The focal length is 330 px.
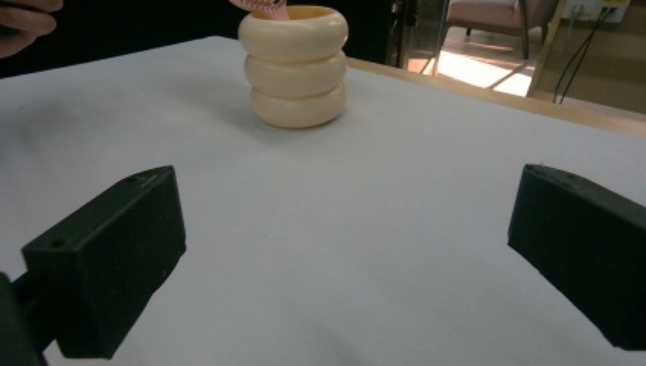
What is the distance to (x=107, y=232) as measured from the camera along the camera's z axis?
61mm

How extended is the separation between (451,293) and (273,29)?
23.7 centimetres

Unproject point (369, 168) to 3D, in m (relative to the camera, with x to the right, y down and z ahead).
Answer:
(0.038, -0.012, 0.272)

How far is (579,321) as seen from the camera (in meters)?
0.157

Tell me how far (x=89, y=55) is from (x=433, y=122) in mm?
826

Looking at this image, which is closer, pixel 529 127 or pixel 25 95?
pixel 529 127

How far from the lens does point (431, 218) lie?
0.720 ft

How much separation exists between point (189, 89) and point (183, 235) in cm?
39.3

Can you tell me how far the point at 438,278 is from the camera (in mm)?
181

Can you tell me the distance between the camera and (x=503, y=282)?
0.177 m

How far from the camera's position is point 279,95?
31.0cm

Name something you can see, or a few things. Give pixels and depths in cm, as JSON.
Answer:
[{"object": "cream ringed cup", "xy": [296, 69], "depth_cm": 29.5}]

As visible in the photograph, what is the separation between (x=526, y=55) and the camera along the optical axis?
2.926 meters

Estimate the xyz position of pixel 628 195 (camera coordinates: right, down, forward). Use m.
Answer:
(0.216, 0.009, 0.233)

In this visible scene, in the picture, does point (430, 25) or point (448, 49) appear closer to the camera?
point (430, 25)

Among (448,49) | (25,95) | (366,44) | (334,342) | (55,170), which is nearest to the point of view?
(334,342)

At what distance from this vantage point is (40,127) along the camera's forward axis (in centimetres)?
34.9

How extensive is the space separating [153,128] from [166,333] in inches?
9.54
